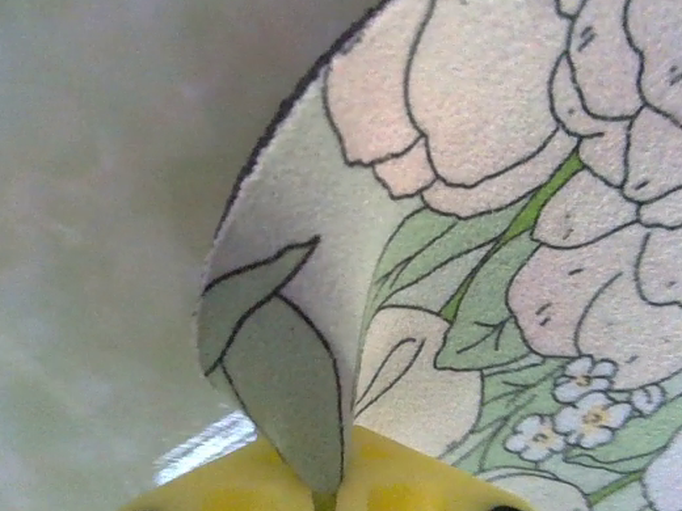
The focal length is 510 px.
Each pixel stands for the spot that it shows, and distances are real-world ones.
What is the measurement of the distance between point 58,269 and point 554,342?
3.62 inches

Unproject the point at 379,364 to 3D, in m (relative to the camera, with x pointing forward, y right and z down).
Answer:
(0.090, 0.007, 0.019)

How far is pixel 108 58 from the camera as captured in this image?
0.076m

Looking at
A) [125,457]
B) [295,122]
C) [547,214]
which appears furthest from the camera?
[125,457]

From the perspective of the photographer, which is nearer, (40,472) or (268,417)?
(268,417)

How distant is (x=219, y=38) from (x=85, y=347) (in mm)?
63

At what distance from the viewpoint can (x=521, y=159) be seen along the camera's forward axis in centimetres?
7.7

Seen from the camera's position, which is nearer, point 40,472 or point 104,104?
point 104,104

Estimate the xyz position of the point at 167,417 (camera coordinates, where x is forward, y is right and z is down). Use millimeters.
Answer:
(104, -36, 33)

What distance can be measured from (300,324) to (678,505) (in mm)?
108

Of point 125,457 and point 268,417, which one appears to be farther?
point 125,457

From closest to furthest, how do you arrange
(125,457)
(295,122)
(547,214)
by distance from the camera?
(295,122), (547,214), (125,457)

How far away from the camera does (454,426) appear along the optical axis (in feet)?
0.331

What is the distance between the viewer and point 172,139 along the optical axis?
8.2 centimetres

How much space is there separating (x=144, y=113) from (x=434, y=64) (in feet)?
0.149

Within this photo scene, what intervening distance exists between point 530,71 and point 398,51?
20 mm

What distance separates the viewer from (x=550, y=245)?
8.7 cm

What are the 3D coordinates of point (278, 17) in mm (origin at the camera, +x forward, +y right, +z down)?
(76, -9, -36)

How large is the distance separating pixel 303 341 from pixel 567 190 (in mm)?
48

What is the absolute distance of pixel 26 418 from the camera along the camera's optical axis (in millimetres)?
102

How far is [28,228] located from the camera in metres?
0.086

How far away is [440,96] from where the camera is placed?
0.069 metres

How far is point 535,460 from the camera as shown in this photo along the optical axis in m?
0.108
